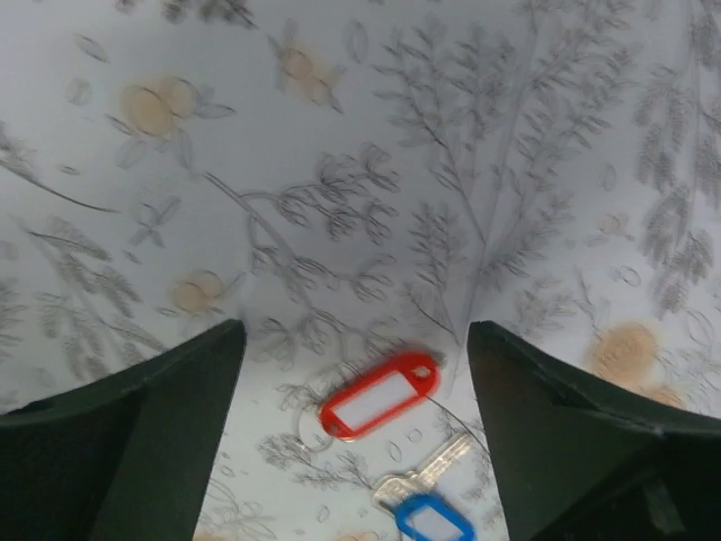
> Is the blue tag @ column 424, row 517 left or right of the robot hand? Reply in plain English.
The answer is right.
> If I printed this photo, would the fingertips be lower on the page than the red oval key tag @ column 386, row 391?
No.
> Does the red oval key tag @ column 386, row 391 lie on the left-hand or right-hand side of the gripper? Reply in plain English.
Looks like right.
